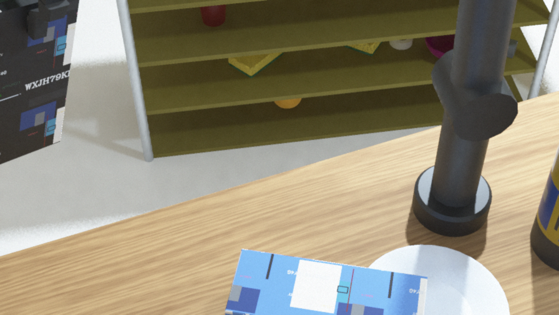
What depth does the camera see the point at column 151, row 4 at? Reply in plain English. Answer: It's about 1.74 meters away.
Distance of the point at column 526, row 240 from camera < 1.7 meters? Answer: yep
Looking at this photo, what's the depth of the point at column 66, row 124? Reply in plain English. Answer: That's 2.12 meters.
What's the depth of the point at column 516, row 22 in this frame? Reply in plain English. Answer: 1.91 meters, roughly.
Camera-to-point at column 65, row 88 range? Reply in plain English. Answer: Close to 0.82 meters.
quick q: the point at column 266, row 110 under 0.88 meters from the cam? Answer: nope
How far back from the lens is the point at column 90, row 130? Reply in plain English. Answer: 2.11 meters, roughly.
